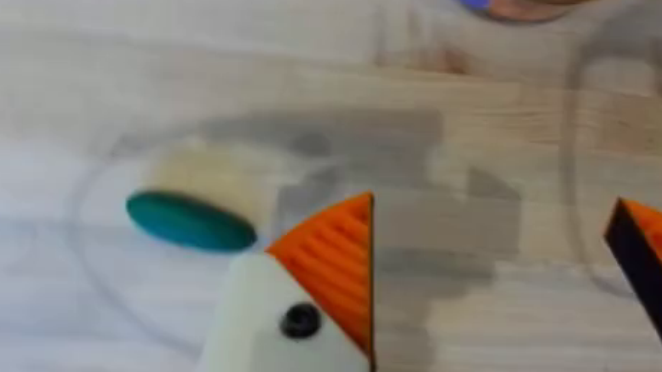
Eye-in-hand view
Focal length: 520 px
Question: From this vantage point, how far off is the spot at pixel column 407, row 206? A rough figure will do. Answer in a sentence.
Answer: I'd estimate 401 millimeters.

Question: Tell me the distance between the camera and the spot at pixel column 155, row 189. A rough figure will do. Tell me briefly.
Answer: 394 millimeters from the camera.

Question: how far away is the spot at pixel column 142, row 188 from the camera in this shot
A rough figure will do. Answer in a sentence.
Answer: It's about 393 millimeters away.

Question: Depth to the spot at pixel column 146, row 159, please. A rough figure will do. Tell me briefly.
Answer: 393 millimeters, roughly.

Question: Checking: how far is the spot at pixel column 146, row 159 from the spot at pixel column 407, row 206? A rough figure will do. Answer in a sentence.
Answer: It's about 196 millimeters.

Question: From this vantage point, how far off is the spot at pixel column 521, row 0? A rough figure will do. Tell me briefly.
Answer: Maybe 332 millimeters.

Question: What depth does the camera see the spot at pixel column 387, row 240 at? A rough figure will do. Tell me briefly.
Answer: Roughly 401 millimeters from the viewpoint.

